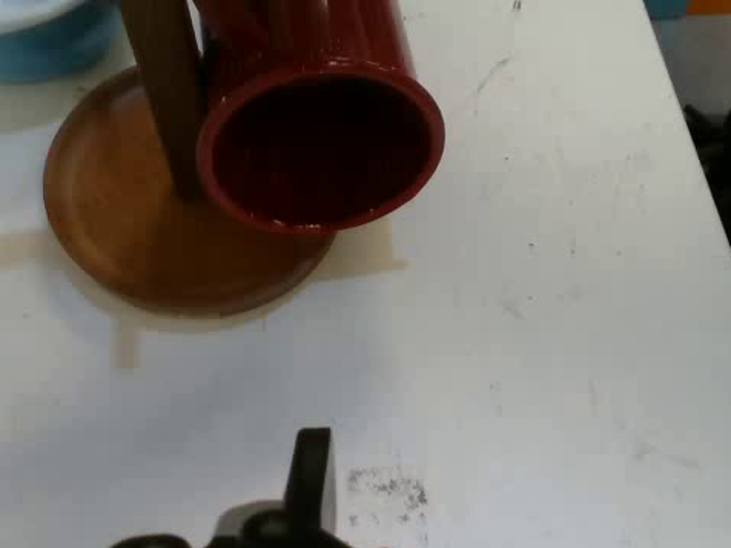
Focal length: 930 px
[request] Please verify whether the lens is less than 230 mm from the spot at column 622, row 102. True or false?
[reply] False
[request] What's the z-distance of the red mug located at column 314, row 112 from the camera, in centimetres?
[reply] 44.5
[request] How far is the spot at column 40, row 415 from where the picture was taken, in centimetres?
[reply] 41.3
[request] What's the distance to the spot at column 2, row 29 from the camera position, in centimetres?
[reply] 43.4
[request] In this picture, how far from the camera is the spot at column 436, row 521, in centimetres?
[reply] 38.8
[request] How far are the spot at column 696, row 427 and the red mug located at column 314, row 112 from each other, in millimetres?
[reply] 225
